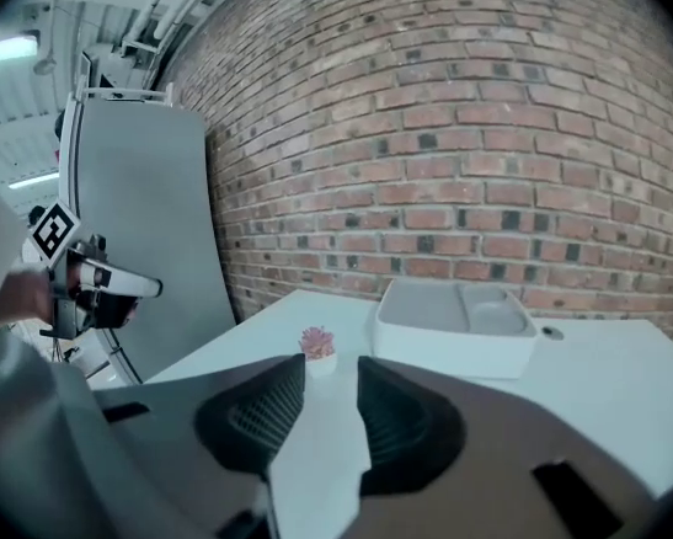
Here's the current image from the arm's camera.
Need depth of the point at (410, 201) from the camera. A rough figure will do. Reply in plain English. I'd say 16 in.
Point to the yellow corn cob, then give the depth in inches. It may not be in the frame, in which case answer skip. skip
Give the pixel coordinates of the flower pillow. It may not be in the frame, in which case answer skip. skip
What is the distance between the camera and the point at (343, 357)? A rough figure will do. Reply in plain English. Its depth is about 13 in.
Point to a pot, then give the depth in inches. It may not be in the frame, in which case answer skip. (322, 366), 11 in
